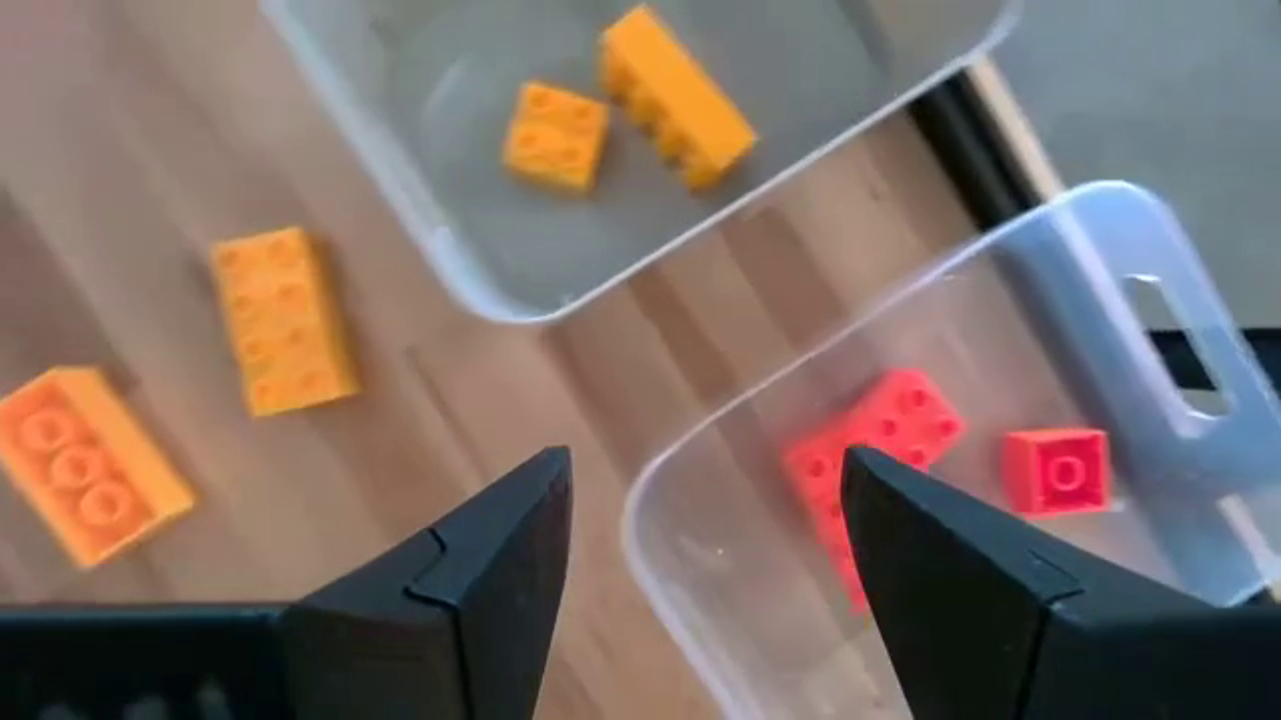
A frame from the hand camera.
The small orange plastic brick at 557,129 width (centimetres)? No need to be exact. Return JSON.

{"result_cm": 3}

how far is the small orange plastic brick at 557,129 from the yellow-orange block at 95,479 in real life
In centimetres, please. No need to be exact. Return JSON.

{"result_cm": 21}

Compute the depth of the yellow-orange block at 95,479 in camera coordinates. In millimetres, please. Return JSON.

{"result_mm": 226}

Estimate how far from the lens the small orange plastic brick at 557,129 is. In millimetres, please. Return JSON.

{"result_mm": 238}

